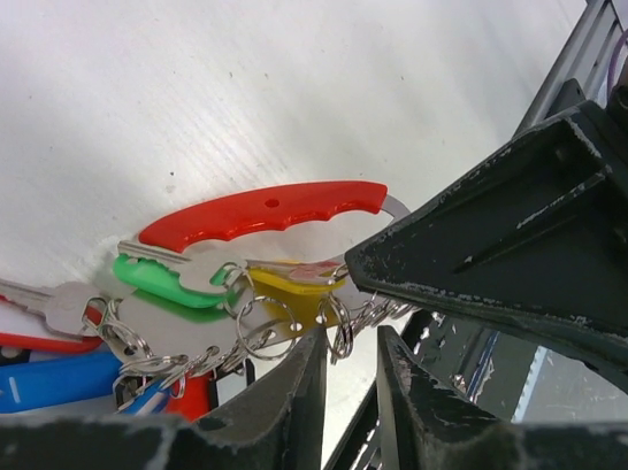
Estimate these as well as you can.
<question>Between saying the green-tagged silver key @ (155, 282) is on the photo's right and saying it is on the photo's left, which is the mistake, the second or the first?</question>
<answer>the first</answer>
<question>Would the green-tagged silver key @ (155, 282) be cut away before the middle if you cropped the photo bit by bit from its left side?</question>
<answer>yes</answer>
